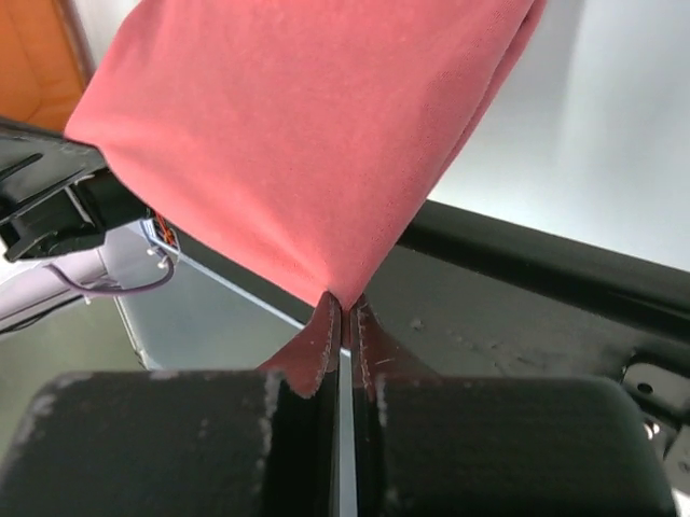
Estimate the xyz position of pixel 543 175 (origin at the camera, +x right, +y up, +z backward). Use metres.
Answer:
(0.097, 0.042, -0.211)

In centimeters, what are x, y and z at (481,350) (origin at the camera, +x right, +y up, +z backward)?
(8.6, -6.0, -27.6)

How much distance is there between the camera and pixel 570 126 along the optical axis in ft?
0.639

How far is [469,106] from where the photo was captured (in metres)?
0.161

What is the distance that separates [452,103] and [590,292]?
12.8cm

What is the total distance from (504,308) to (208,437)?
0.783 feet

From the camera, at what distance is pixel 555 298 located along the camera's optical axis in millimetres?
233

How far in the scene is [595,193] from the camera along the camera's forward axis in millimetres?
199

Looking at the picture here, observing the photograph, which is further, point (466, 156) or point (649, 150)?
point (466, 156)

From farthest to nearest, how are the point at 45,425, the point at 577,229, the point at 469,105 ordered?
the point at 577,229 → the point at 469,105 → the point at 45,425

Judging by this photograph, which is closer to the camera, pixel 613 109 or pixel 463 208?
pixel 613 109

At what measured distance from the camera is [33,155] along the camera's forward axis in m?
0.274

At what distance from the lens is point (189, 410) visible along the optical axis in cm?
4.1

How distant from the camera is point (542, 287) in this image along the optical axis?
0.236 meters

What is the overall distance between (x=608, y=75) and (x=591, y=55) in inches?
0.44

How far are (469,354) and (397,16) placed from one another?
20.6 centimetres

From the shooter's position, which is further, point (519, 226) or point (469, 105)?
point (519, 226)

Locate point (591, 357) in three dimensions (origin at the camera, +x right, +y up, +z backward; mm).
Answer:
(131, -53, -229)

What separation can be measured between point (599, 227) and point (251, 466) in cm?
21.4

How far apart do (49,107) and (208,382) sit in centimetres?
54.8

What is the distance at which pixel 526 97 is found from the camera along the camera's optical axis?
0.202 metres

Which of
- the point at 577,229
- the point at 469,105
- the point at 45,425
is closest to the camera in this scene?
the point at 45,425

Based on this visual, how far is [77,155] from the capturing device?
286 mm
